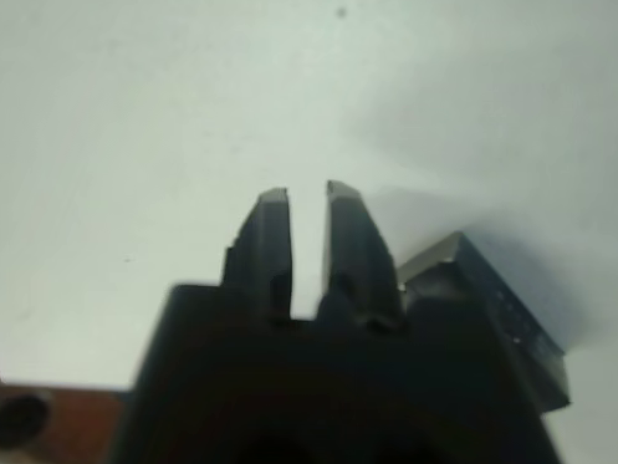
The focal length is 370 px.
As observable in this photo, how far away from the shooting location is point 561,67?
0.101 m

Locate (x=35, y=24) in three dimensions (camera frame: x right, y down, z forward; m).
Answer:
(-0.160, -0.121, 0.207)

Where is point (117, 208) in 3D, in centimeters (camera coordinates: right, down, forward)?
(-11.5, -1.4, 22.0)

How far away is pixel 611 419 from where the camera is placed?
0.122 meters

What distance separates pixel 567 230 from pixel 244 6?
0.139 meters

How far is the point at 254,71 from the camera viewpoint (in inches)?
5.79

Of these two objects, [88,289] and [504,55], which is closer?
[504,55]

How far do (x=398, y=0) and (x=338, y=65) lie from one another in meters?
0.027

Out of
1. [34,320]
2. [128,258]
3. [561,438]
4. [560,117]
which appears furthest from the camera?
[34,320]

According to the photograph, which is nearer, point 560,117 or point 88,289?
point 560,117

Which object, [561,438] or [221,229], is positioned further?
[221,229]

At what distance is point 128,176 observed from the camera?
205 millimetres

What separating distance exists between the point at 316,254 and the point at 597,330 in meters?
0.100

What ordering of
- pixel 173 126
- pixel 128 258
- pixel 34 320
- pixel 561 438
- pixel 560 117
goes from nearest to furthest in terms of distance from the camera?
1. pixel 560 117
2. pixel 561 438
3. pixel 173 126
4. pixel 128 258
5. pixel 34 320

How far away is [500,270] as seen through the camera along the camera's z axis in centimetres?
12.5

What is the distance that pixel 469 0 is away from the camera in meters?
0.106

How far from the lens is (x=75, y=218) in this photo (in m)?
0.247

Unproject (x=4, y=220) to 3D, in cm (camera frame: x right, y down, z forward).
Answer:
(-25.5, -0.9, 30.3)

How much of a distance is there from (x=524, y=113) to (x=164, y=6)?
15.1 cm

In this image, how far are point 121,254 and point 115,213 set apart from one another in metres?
0.027

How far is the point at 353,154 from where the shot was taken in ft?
0.450

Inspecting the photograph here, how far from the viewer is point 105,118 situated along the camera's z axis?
0.201 meters
